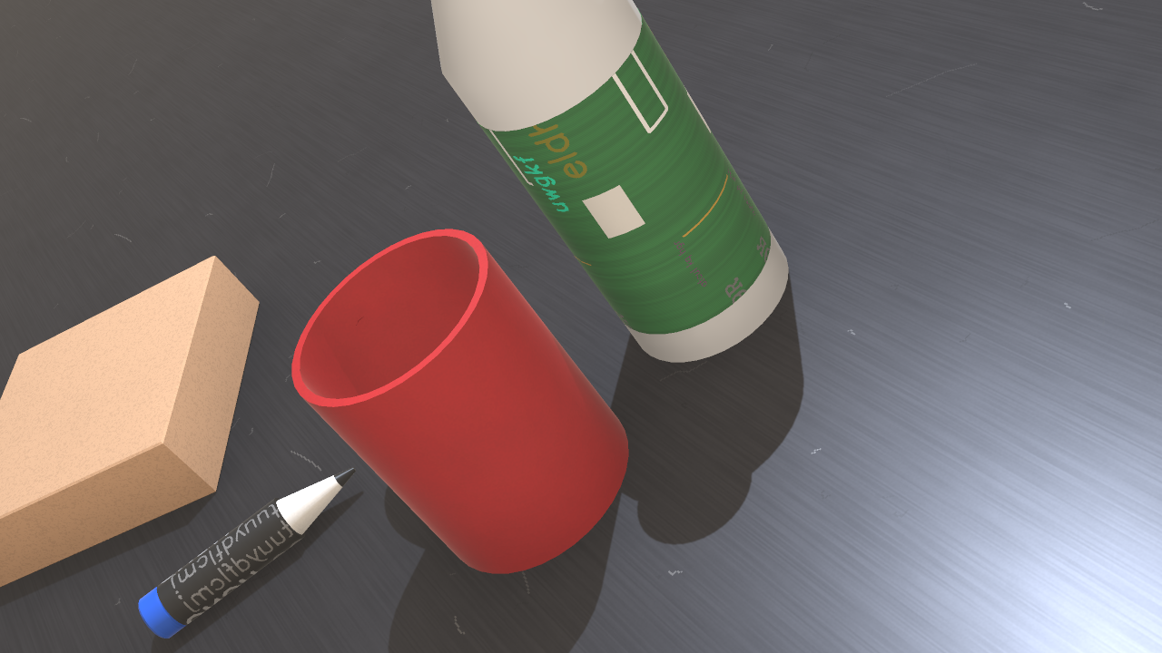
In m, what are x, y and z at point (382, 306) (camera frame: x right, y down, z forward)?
(-0.066, -0.007, 0.464)

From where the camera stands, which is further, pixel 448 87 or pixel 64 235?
pixel 64 235

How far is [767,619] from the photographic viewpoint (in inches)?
15.42

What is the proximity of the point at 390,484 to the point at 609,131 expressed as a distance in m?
0.130

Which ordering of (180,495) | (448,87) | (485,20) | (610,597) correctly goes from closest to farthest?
(485,20) → (610,597) → (180,495) → (448,87)

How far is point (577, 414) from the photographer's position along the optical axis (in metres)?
0.443

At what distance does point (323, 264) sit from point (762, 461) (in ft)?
0.981

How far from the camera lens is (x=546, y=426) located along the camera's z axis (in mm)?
431

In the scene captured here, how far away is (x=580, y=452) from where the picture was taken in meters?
0.443

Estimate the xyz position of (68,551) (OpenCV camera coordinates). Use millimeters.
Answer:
(-219, 96, 599)

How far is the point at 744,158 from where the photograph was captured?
54.7 cm

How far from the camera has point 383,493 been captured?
0.520m

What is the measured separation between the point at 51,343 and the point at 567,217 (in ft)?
1.124

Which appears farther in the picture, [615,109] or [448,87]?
[448,87]

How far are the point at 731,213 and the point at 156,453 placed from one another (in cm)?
25.7

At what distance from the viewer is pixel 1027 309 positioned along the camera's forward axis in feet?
1.378

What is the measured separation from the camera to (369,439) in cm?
41.7
